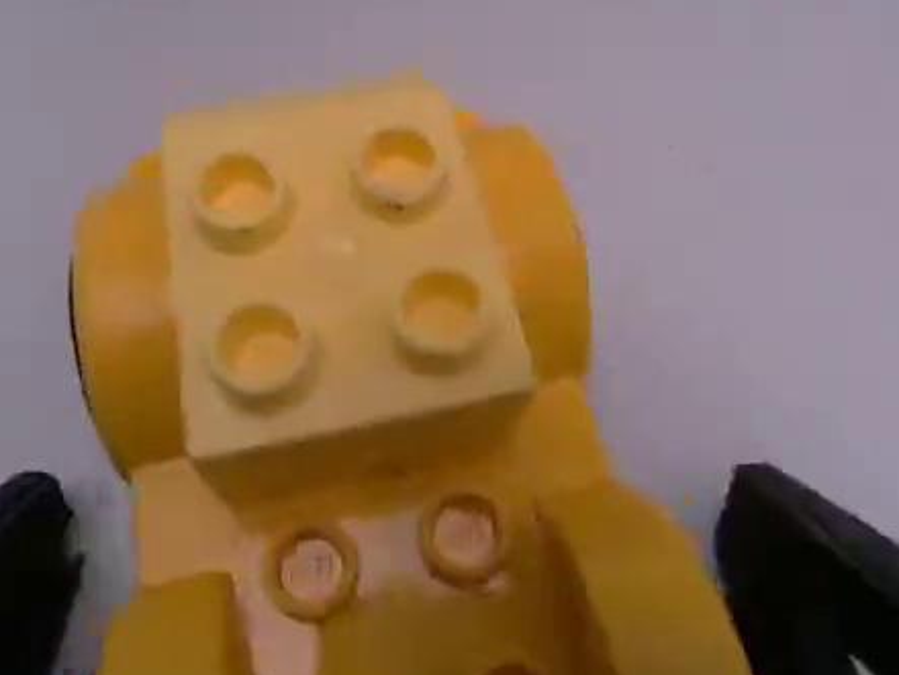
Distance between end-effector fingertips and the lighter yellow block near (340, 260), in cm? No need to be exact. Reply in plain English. Right now, the lighter yellow block near (340, 260) is 4 cm from the gripper tips.
